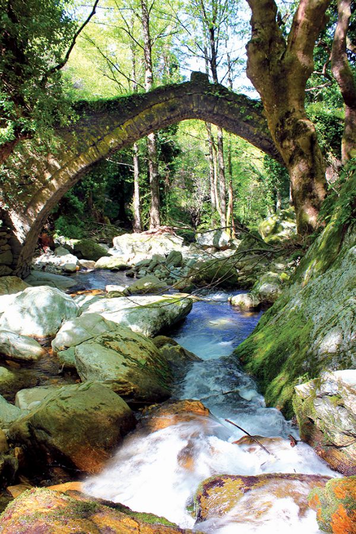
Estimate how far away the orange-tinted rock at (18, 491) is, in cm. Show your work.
Edge pixels: (12, 498), (31, 486)
Actual size ≈ 15.2 cm
Size in the image = sqrt((31 - 12)^2 + (498 - 486)^2) = 22 px
Focal length ≈ 320 px
Distance from the camera = focal length * actual size / size in the image = 320 * 15.2 / 22 = 221.1 cm
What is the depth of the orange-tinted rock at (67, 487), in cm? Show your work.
Edge pixels: (46, 487), (82, 486)
Actual size ≈ 25.6 cm
Size in the image = sqrt((82 - 46)^2 + (487 - 486)^2) = 36 px
Distance from the camera = focal length * actual size / size in the image = 320 * 25.6 / 36 = 227.6 cm
